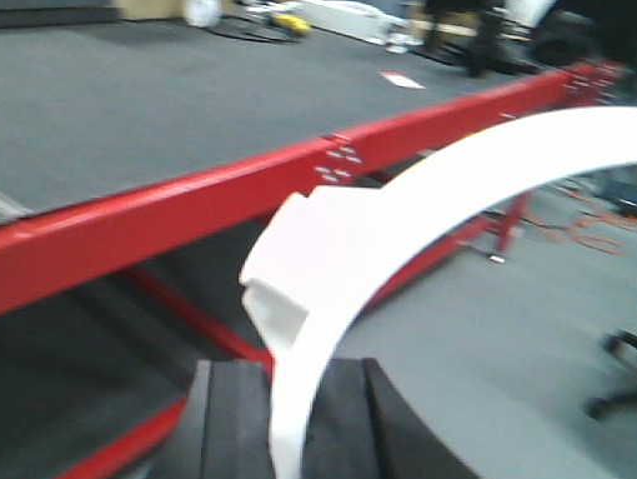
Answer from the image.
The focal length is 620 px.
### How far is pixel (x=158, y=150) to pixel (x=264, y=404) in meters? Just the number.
0.96

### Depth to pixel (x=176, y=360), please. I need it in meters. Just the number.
1.78

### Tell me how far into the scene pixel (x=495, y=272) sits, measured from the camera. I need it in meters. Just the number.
2.47

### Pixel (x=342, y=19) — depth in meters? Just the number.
2.10

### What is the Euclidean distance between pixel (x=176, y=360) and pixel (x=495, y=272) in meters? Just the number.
1.32

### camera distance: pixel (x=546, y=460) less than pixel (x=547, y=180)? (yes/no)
No.

